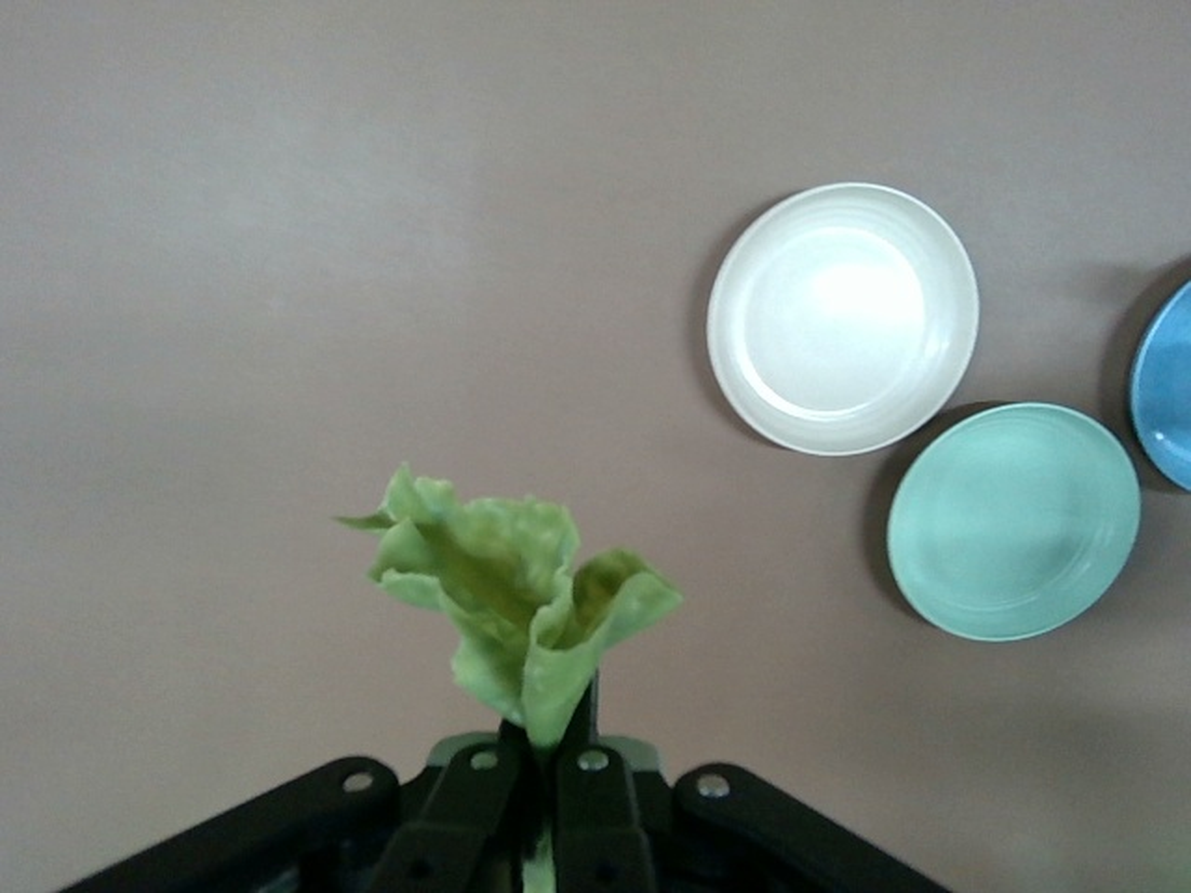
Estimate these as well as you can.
Prompt: What is the Euclidean distance between the beige plate at <842, 317> and the lettuce at <512, 596>?
Response: About 0.467 m.

Prompt: Would the beige plate at <842, 317> make it through a 0.41 m-wide passage?
Response: Yes.

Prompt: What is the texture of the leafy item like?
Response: It is crinkled, with wavy, folded edges.

Prompt: Depth of the lettuce at <512, 596> from the viewer?
Response: About 0.140 m.

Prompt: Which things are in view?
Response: Lettuce leaf, three dishes, black gripper, plain surface

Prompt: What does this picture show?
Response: A black robot gripper holds a green lettuce leaf above a plain greyish-brown surface, with white, mint green and blue dishes off to the right.

